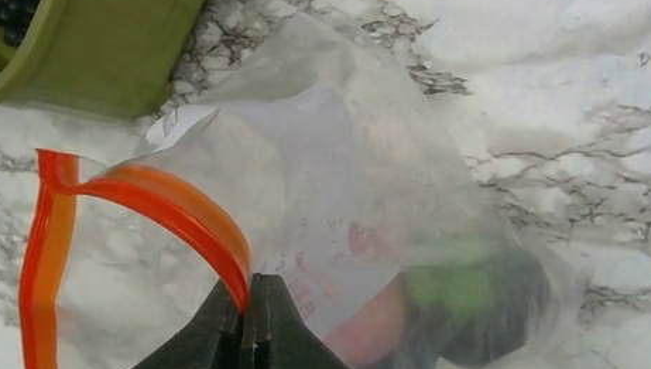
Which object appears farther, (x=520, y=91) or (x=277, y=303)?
(x=520, y=91)

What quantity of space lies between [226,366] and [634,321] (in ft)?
1.13

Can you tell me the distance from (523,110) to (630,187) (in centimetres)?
7.9

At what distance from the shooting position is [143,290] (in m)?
0.51

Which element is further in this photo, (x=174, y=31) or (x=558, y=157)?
(x=174, y=31)

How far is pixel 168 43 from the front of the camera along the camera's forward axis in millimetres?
471

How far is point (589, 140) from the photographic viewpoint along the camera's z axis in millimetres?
390

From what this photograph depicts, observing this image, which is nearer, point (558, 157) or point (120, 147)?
point (558, 157)

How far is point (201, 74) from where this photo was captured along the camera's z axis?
1.662 ft

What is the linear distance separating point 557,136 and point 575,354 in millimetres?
135

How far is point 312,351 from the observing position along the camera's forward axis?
93mm

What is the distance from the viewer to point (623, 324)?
1.220ft

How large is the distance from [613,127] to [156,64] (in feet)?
1.06

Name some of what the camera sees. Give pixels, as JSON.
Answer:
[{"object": "clear zip-top bag", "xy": [341, 178]}]

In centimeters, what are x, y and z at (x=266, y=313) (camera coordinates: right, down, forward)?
(-1.1, 2.4, 11.2)

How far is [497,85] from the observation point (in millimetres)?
415

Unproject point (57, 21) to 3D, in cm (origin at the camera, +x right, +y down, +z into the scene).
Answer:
(-16.2, -9.8, 36.2)

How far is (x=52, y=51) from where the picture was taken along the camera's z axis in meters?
0.38
